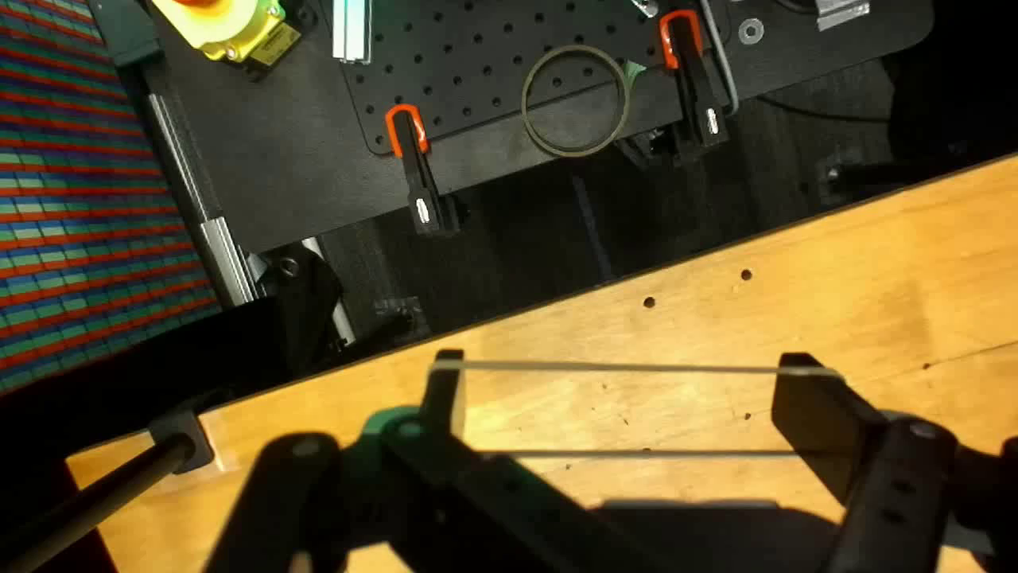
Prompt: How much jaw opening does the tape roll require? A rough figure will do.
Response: 9 cm.

